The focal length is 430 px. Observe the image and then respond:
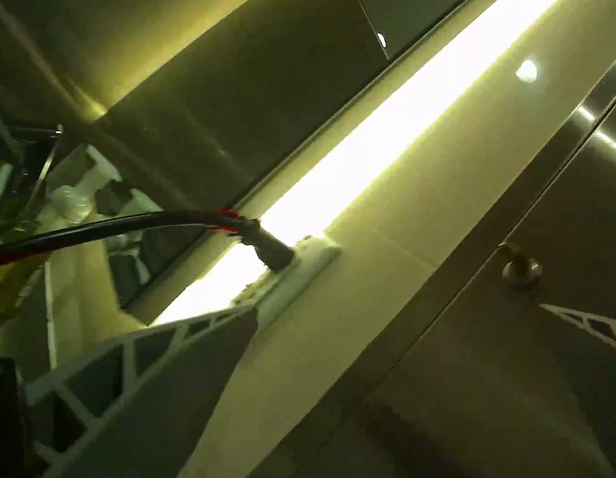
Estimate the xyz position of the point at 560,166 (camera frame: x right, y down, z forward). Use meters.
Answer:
(0.176, -0.049, 0.272)

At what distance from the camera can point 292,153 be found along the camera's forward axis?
0.381 metres

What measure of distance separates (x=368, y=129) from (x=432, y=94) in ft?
0.266

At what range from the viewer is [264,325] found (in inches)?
13.90

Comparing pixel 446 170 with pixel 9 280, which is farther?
pixel 9 280

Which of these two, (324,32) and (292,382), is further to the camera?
(324,32)

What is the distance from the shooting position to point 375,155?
409 millimetres

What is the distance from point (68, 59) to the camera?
0.919m

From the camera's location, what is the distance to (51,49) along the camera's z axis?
2.965 ft

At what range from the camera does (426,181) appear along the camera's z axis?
351mm

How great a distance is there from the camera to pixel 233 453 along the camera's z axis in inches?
11.75

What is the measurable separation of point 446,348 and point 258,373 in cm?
14.5

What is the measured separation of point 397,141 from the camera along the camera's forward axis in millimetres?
404

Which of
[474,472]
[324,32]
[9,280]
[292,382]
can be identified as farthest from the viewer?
[324,32]

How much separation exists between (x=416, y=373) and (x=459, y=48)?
0.328 m

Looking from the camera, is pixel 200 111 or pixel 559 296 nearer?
pixel 559 296

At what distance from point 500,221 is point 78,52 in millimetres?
979

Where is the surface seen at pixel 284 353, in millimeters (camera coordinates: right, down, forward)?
(-19, 84, 328)

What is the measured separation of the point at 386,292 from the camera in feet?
1.010

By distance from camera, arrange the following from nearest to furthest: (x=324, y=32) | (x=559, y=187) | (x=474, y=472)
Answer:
(x=474, y=472), (x=559, y=187), (x=324, y=32)

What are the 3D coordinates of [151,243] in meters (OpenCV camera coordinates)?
(-0.143, 0.005, 0.415)

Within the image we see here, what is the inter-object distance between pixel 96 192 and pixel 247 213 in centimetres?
23.4

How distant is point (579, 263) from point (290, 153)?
9.85 inches
